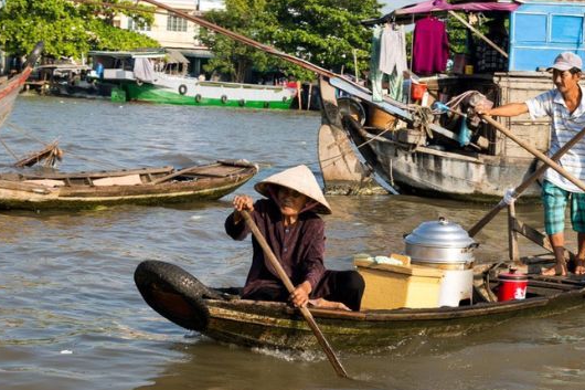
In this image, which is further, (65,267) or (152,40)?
(152,40)

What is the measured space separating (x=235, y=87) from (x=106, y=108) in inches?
320

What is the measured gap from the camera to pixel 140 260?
10510mm

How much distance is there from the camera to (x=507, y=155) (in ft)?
52.7

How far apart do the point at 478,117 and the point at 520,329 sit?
1.63 m

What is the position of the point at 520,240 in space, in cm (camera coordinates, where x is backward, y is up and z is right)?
(-1326, -60, 300)

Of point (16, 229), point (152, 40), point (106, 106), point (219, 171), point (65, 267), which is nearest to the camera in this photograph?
point (65, 267)

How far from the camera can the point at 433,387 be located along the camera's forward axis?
636 centimetres

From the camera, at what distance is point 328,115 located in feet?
55.2

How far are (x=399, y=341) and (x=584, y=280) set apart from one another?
218cm

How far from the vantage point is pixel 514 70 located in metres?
16.7

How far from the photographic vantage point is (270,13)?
52.9 meters

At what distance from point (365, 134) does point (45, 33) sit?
38.2m

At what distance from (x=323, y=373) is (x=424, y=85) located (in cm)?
1177

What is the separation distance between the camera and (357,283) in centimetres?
663

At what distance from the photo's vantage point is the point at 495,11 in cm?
1684

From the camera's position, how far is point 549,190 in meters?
8.27

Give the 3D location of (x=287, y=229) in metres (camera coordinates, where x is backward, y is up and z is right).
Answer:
(-6.40, -0.22, -0.03)

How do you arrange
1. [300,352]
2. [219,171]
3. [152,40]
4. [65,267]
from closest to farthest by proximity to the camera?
[300,352] → [65,267] → [219,171] → [152,40]

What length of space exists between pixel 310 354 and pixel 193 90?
44.2m

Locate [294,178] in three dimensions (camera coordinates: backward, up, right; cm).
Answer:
(-614, 10, 1)

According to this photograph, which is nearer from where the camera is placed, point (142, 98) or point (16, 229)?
point (16, 229)

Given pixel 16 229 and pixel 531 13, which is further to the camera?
pixel 531 13
